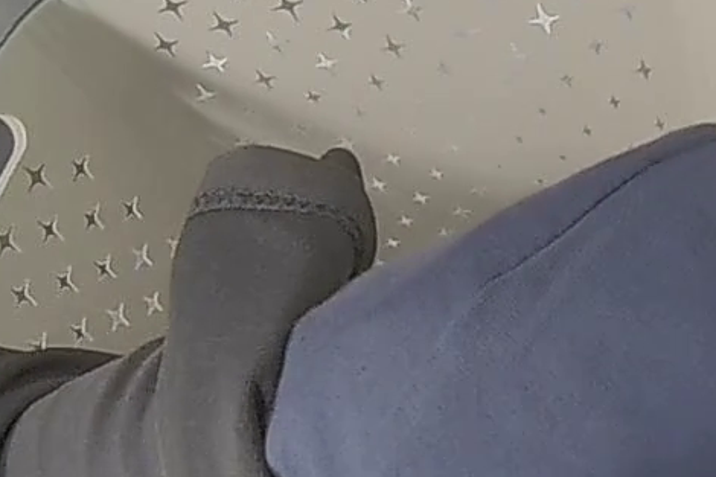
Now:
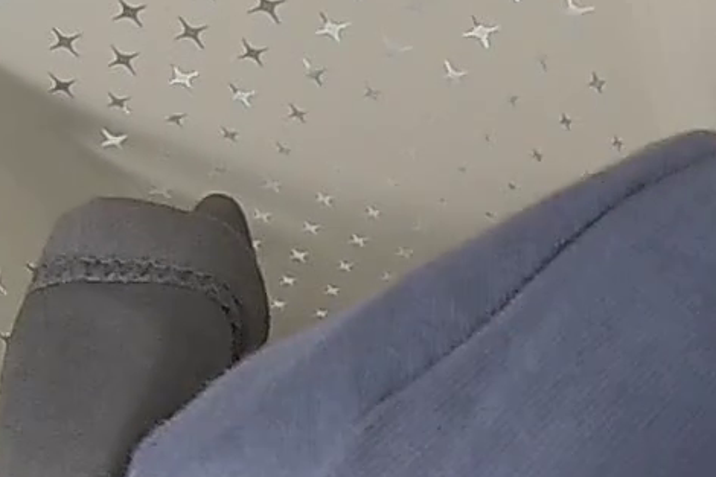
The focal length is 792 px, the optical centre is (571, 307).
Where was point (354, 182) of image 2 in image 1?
[421, 145]
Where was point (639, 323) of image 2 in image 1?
[650, 241]
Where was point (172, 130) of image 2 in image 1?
[261, 89]
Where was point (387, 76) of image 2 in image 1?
[459, 54]
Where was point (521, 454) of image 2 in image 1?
[574, 316]
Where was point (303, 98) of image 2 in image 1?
[383, 68]
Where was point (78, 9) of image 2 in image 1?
out of view
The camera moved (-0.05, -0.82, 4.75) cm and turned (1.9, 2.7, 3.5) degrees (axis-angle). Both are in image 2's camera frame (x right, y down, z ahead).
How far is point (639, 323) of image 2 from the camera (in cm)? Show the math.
In image 1: (650, 241)
Lens distortion: small
With the camera's turn undone = (650, 241) rotated by (-1.9, -2.7, -3.5) degrees = (609, 264)
Parallax in y = 264 − 323 = -59 px
Pixels from centre = 264 − 307 = -43 px
Depth = (focal length × move down − pixels from centre × move ahead) / parallax = (792 × (-0.82) − (-43) × 4.75) / (-59) = (-649.44 − (-204.25)) / (-59) = -445.19 / (-59) = 7.5 cm
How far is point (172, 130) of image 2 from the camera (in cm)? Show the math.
In image 1: (261, 89)
Lens distortion: too large to triangulate
Depth ≈ 36.5 cm
